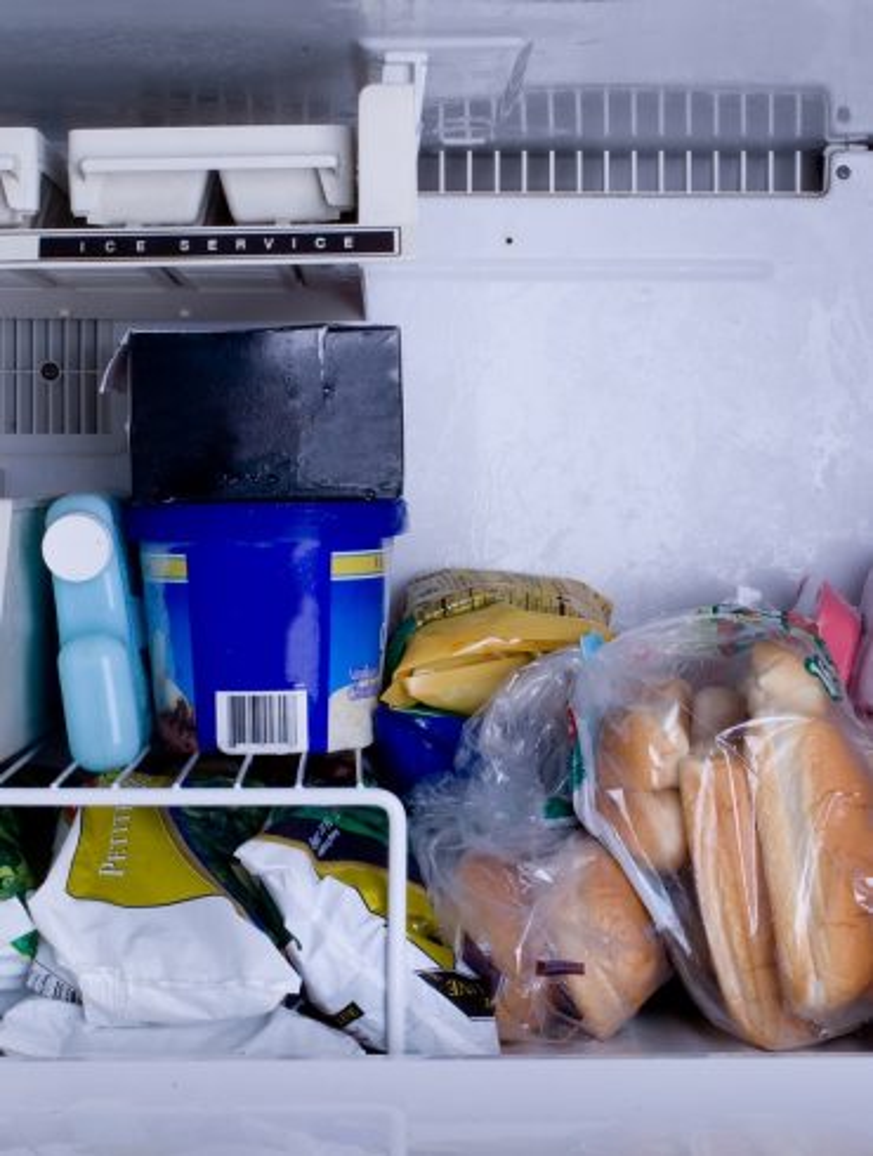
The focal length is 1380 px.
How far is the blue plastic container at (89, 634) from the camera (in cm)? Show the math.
Edge pixels: (77, 494), (114, 772)
True size ≈ 24.0 cm
Size in the image = sqrt((114 - 77)^2 + (772 - 494)^2) = 280 px
Depth = focal length * true size / size in the image = 1380 * 24.0 / 280 = 118.3 cm
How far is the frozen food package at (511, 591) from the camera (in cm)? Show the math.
Edge pixels: (403, 603), (611, 604)
True size ≈ 20.9 cm
Size in the image = sqrt((611 - 403)^2 + (604 - 603)^2) = 208 px
Depth = focal length * true size / size in the image = 1380 * 20.9 / 208 = 138.7 cm
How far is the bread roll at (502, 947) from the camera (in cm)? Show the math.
Edge pixels: (482, 856), (519, 1042)
True size ≈ 14.7 cm
Size in the image = sqrt((519 - 482)^2 + (1042 - 856)^2) = 190 px
Depth = focal length * true size / size in the image = 1380 * 14.7 / 190 = 106.8 cm
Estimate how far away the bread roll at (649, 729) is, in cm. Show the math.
Edge pixels: (666, 682), (665, 790)
True size ≈ 8.4 cm
Size in the image = sqrt((666 - 665)^2 + (790 - 682)^2) = 108 px
Depth = focal length * true size / size in the image = 1380 * 8.4 / 108 = 107.3 cm
